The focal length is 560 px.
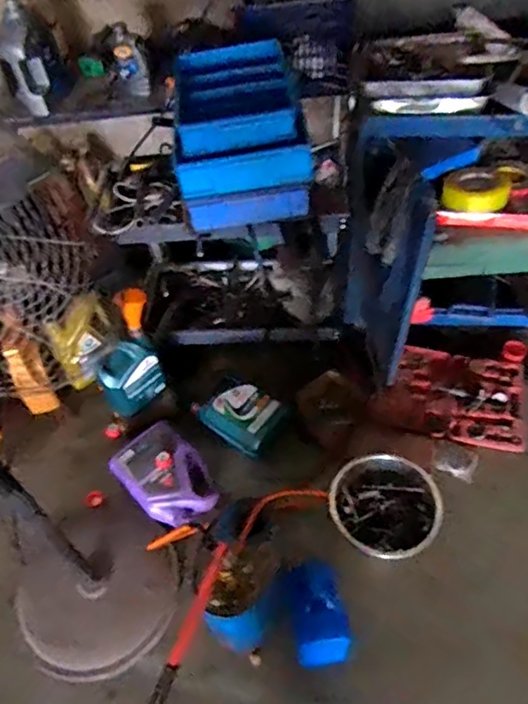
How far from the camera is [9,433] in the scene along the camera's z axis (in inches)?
67.06

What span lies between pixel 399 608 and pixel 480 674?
8.21 inches

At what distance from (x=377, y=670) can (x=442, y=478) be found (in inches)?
19.52

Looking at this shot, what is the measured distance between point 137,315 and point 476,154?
0.948 metres

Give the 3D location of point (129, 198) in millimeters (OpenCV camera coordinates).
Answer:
(-373, -425, 1540)

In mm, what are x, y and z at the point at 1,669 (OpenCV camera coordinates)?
(-712, 863, 1509)

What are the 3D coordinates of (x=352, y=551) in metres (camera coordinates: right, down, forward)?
(0.216, 0.487, 1.360)

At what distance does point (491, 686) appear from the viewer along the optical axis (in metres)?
1.208

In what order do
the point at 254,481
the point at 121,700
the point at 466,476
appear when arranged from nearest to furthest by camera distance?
the point at 121,700
the point at 466,476
the point at 254,481

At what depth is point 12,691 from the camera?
147.8 centimetres

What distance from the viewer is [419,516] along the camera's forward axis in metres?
1.412

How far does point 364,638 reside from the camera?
1.292m

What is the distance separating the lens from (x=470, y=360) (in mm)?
1756

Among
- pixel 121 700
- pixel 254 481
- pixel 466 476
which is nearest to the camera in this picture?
pixel 121 700

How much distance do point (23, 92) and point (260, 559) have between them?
4.977 feet

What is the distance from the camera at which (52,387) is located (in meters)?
1.701

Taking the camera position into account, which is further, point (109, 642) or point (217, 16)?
point (217, 16)

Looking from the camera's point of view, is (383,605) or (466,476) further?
(466,476)

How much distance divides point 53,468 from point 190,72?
1224mm

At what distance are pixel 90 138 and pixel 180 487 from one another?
4.555ft

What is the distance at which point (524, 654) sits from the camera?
48.11 inches

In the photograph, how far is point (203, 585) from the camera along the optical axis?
99.2cm

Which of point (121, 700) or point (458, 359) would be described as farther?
point (458, 359)
